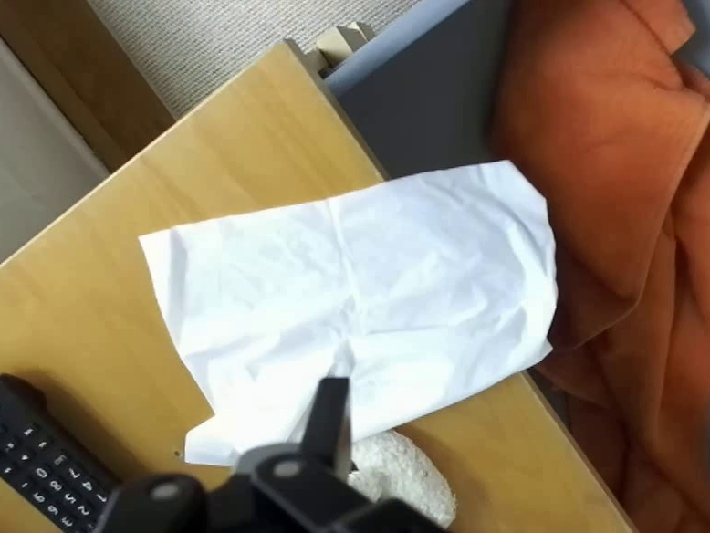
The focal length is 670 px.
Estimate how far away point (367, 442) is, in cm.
36.6
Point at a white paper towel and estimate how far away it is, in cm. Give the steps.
Pixel: (382, 284)
Edge pixels: (178, 351), (554, 271)
Size in pixels = sqrt((554 - 178)^2 + (351 - 271)^2) = 384 px
Physical size: about 20.4 cm
Distance from the camera = focal length * physical size / size in pixels = 670 * 20.4 / 384 = 35.6 cm
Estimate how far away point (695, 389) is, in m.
0.561
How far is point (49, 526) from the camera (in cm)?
42.1
